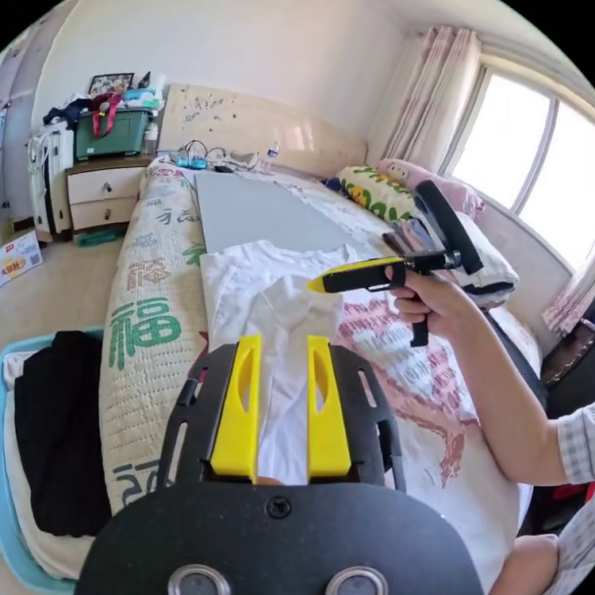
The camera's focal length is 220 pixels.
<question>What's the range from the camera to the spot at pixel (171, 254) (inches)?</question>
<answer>approx. 13.9 inches</answer>
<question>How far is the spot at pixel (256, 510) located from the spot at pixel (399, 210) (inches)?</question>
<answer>approx. 59.3 inches</answer>
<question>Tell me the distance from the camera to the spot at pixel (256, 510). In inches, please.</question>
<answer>approx. 1.4 inches</answer>
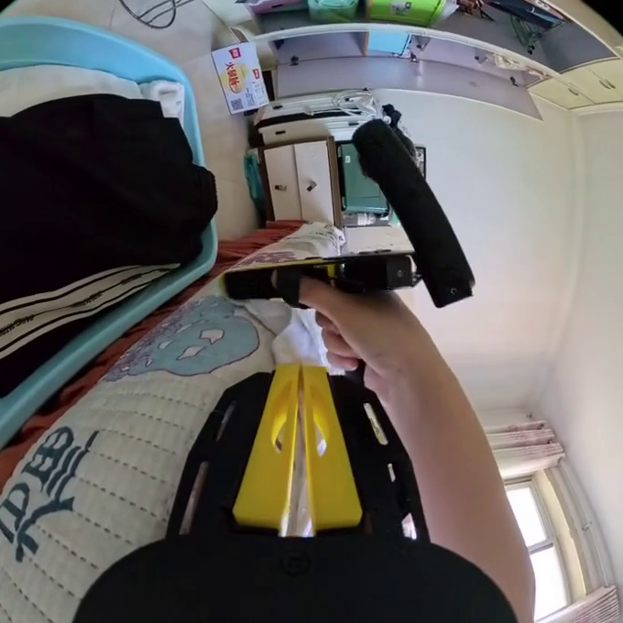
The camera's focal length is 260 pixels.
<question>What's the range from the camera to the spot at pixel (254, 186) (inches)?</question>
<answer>approx. 54.7 inches</answer>
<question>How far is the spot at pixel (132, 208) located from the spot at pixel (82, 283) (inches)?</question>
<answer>approx. 3.7 inches</answer>
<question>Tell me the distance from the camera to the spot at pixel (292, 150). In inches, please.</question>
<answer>approx. 51.6 inches</answer>
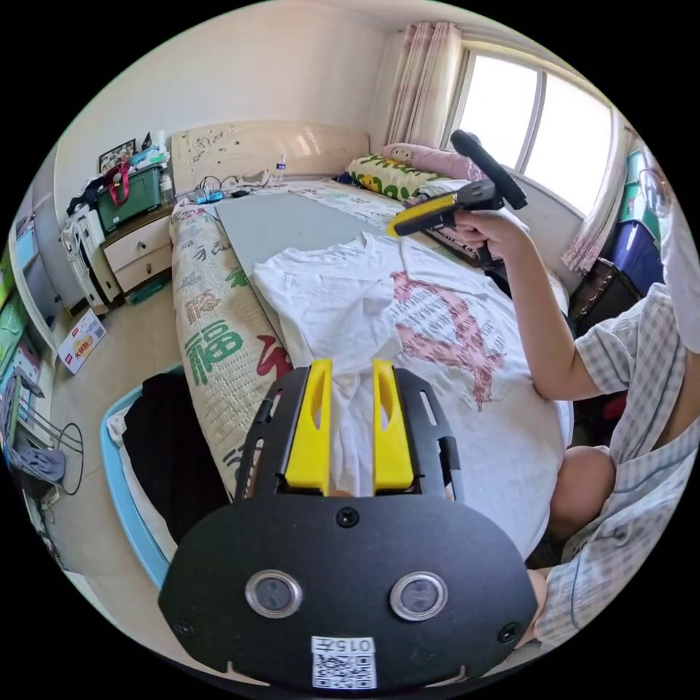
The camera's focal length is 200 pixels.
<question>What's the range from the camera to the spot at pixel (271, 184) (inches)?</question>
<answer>approx. 42.0 inches</answer>
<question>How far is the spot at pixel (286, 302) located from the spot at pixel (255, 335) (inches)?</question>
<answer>approx. 2.9 inches</answer>
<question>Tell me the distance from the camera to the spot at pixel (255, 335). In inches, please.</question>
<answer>approx. 10.6 inches</answer>
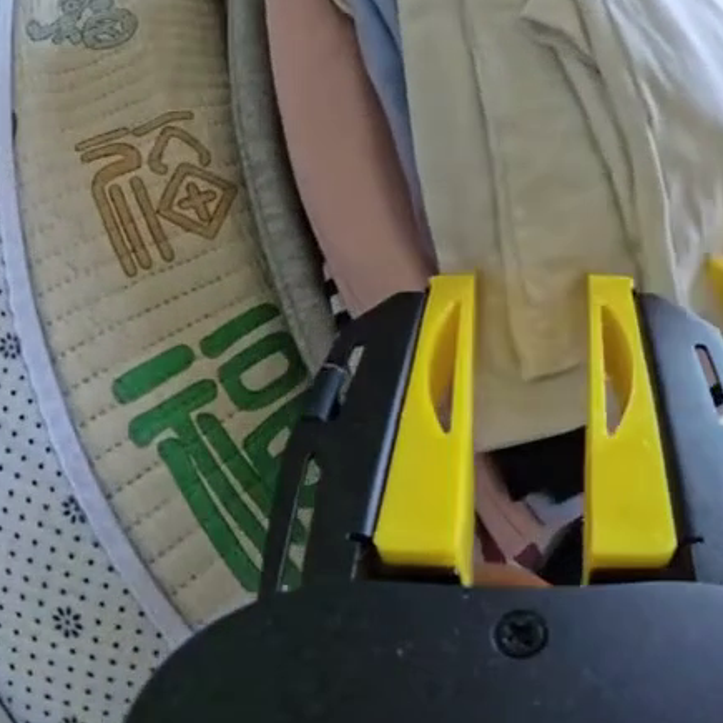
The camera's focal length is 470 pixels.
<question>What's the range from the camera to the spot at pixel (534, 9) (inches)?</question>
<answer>approx. 5.4 inches</answer>
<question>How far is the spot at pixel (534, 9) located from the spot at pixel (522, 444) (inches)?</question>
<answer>approx. 6.8 inches</answer>
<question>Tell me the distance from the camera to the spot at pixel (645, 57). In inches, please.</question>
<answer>approx. 5.1 inches</answer>
